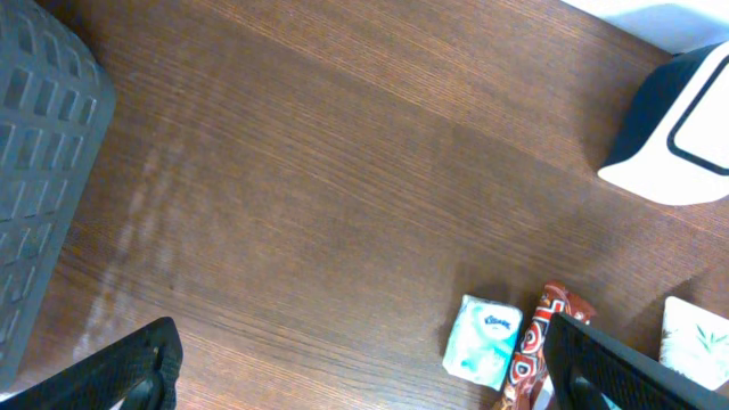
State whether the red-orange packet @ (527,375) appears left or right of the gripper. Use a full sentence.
Horizontally, the red-orange packet @ (527,375) is offset from the gripper to the right.
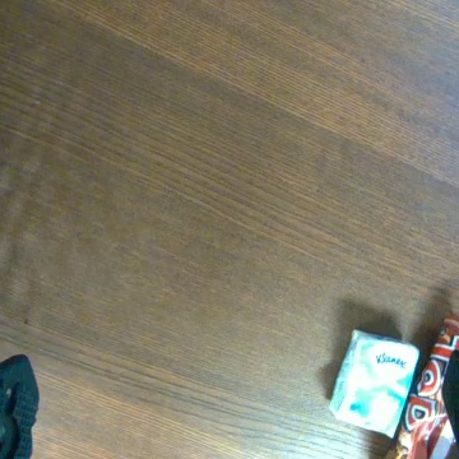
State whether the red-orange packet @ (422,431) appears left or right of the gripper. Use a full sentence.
Horizontally, the red-orange packet @ (422,431) is offset from the gripper to the right.
